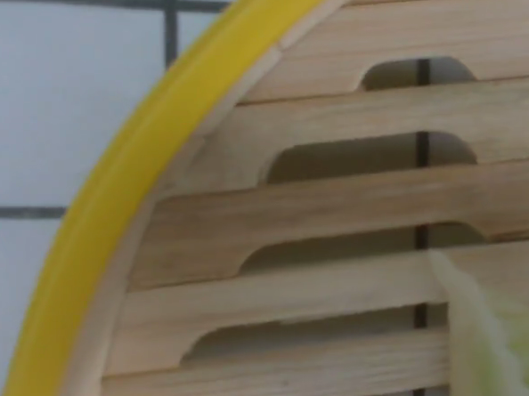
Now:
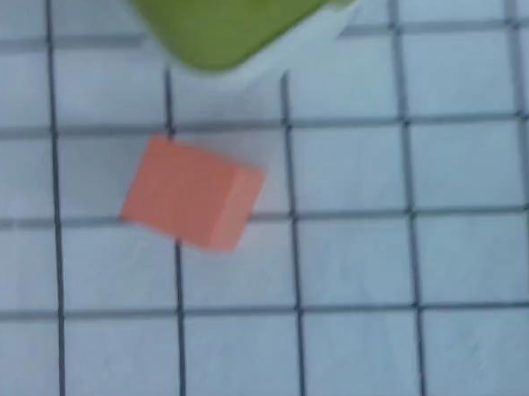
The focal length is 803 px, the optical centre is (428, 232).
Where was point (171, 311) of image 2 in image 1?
out of view
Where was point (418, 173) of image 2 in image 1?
out of view
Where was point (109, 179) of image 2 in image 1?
out of view
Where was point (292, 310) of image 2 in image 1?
out of view
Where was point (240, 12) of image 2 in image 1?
out of view
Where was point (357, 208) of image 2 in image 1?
out of view
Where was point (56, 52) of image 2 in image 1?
out of view
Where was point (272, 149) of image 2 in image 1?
out of view
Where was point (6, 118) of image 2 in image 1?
out of view
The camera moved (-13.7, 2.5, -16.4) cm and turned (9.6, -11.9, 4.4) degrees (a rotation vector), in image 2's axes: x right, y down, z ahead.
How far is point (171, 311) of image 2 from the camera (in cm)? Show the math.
Same point in image 1: out of view, so can't triangulate
Depth by eye ≈ 33.5 cm
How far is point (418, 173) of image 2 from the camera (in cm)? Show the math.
Same point in image 1: out of view, so can't triangulate
Depth by eye ≈ 33.7 cm
